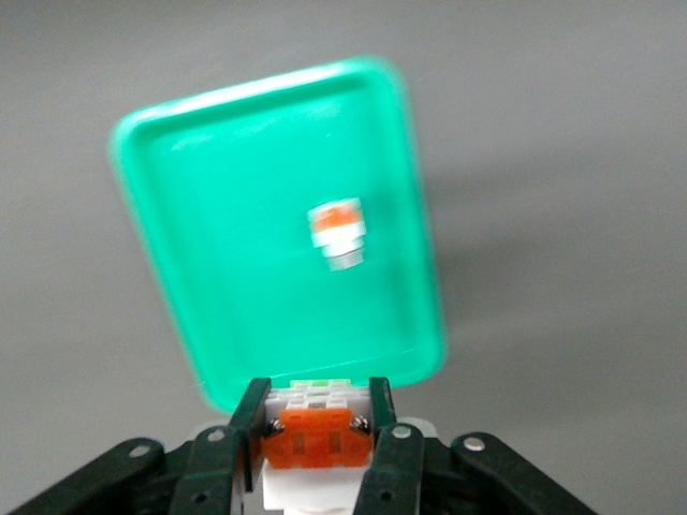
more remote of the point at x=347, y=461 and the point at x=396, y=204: the point at x=396, y=204
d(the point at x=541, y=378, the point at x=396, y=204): 28.0 cm
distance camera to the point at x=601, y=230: 43.1 cm
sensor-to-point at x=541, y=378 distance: 48.8 cm
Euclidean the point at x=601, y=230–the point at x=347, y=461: 40.7 cm
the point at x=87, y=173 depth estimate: 41.0 cm
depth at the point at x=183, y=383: 48.9 cm
